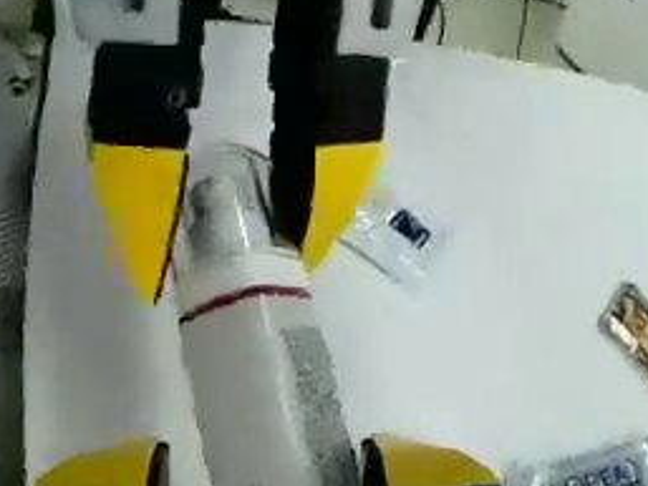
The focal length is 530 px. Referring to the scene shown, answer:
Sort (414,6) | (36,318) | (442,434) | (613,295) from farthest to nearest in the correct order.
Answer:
(613,295)
(442,434)
(36,318)
(414,6)

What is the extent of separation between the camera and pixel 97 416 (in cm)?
17.7

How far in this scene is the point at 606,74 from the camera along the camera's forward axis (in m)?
2.387

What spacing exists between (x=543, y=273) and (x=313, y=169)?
0.226 metres

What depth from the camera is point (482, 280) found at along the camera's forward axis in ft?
0.936

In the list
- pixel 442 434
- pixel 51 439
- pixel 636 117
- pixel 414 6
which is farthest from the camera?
pixel 636 117

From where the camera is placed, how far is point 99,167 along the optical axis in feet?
0.342

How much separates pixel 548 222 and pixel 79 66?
330 millimetres

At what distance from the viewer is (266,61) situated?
0.366 m

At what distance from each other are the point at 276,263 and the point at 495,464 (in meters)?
0.158

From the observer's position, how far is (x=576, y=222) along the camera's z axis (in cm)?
35.3

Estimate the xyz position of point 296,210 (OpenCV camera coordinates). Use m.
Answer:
(-0.007, -0.008, 0.136)

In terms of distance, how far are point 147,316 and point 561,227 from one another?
0.275 m

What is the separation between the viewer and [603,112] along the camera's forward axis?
51.4 cm

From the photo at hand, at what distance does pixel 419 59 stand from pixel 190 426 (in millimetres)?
368

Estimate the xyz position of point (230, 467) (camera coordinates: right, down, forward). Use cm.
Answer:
(-1.9, 4.8, 10.5)

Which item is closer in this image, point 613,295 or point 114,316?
point 114,316

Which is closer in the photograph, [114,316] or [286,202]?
[286,202]

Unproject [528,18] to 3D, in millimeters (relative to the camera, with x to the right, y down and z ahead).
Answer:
(1320, -1378, 2964)

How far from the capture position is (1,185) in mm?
217

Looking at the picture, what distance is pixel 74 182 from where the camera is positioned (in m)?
0.243

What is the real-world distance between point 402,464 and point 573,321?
0.759 ft
